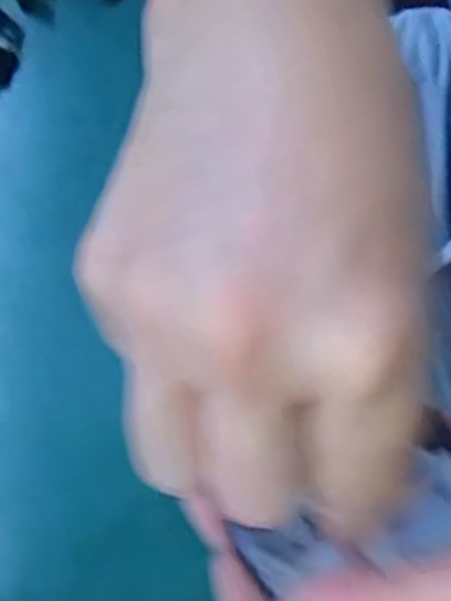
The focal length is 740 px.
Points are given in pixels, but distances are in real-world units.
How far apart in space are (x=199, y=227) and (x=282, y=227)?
0.056ft

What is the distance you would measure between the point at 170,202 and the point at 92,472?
176mm

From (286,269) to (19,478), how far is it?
0.200 metres

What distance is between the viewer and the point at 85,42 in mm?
356

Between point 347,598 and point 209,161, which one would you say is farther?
point 347,598

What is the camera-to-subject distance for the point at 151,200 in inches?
6.43

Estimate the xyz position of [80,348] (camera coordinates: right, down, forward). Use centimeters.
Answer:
(-6.0, 2.0, 32.0)

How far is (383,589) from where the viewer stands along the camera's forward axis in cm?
18.7

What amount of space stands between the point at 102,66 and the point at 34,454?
17.7 cm

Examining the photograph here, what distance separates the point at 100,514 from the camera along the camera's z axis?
11.97 inches

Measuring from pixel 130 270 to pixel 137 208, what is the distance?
1.4cm

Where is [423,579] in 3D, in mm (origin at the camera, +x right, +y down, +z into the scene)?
(51, 72, 187)

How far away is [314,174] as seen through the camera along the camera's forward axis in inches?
6.08

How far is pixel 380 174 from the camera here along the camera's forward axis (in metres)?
0.154

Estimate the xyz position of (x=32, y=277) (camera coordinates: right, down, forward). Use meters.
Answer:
(-0.082, -0.010, 0.332)

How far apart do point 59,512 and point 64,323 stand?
7.7cm

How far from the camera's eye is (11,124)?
35.1cm

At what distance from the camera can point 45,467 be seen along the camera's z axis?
12.07 inches

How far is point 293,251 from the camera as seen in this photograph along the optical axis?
149mm
